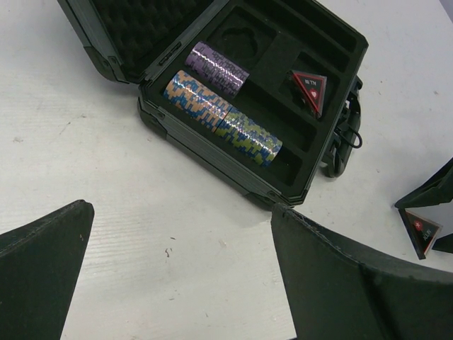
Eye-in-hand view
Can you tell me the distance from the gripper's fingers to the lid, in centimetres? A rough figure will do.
That's about 23 centimeters.
